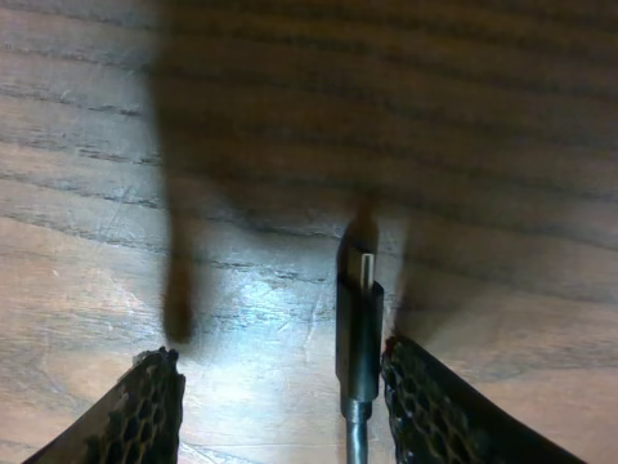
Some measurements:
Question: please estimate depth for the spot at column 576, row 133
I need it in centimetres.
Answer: 7.0 centimetres

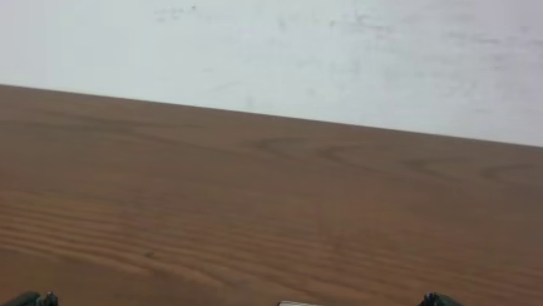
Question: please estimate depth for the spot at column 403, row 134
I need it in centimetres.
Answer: 60.6 centimetres

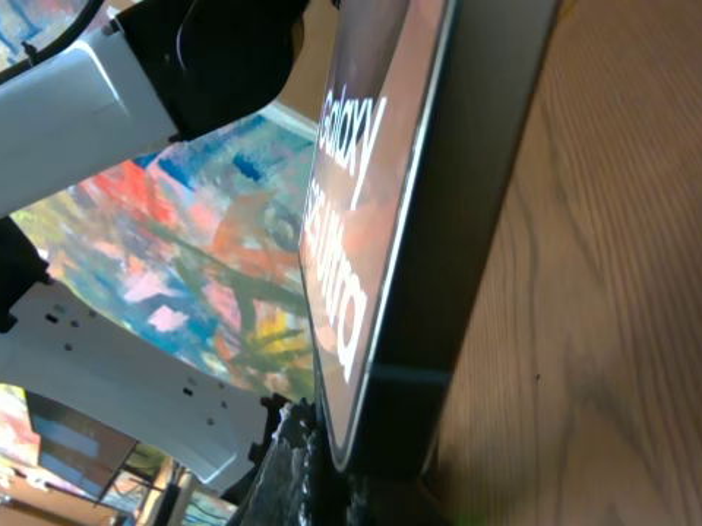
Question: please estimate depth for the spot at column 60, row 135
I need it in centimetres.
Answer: 20.6 centimetres

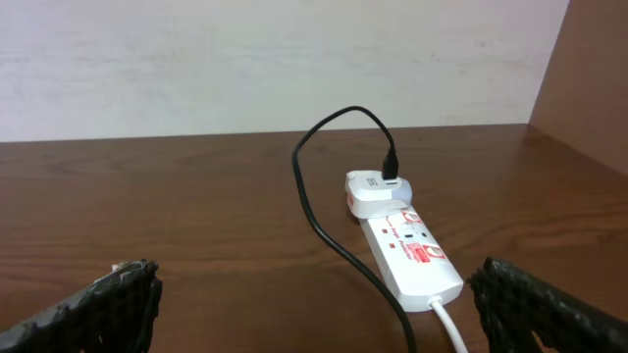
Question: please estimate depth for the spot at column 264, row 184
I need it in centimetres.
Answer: 45.0 centimetres

